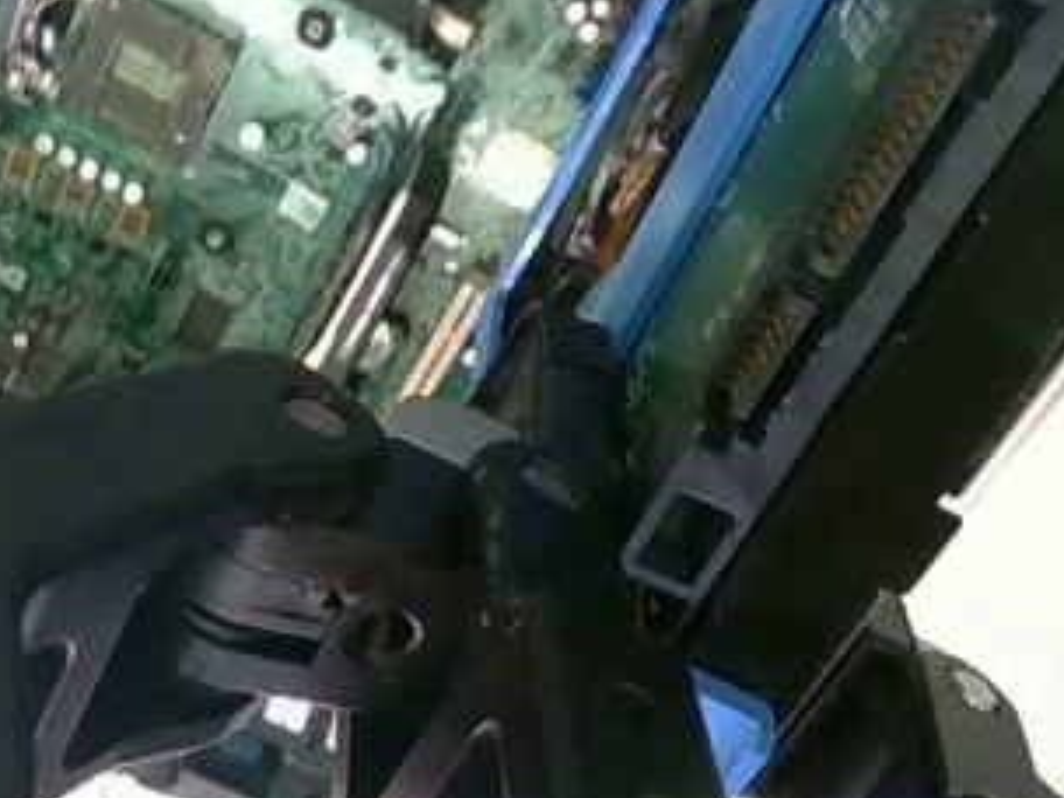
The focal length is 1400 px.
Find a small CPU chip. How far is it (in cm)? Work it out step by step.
Position in the image: (152, 71)
Opposite edges: (81, 36), (210, 107)
Size in the image = √((210 − 81)² + (107 − 36)²) = 147 px
Actual size ≈ 4.2 cm
Depth = focal length × actual size ÷ size in the image = 1400 × 4.2 ÷ 147 = 40.0 cm
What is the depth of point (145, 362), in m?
0.463
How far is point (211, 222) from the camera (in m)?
0.436
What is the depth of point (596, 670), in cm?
9.1
